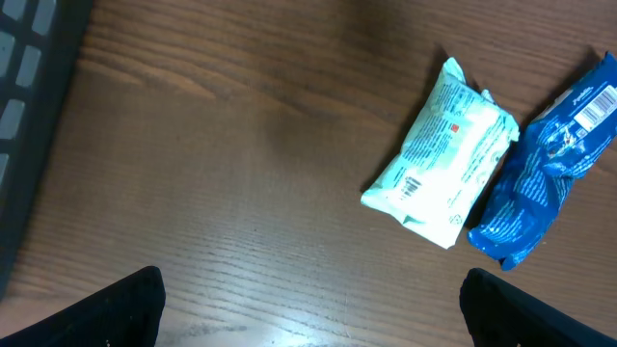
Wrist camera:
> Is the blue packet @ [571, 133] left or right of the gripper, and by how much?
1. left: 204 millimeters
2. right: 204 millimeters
2
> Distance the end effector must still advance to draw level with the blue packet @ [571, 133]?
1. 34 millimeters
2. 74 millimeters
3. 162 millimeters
3
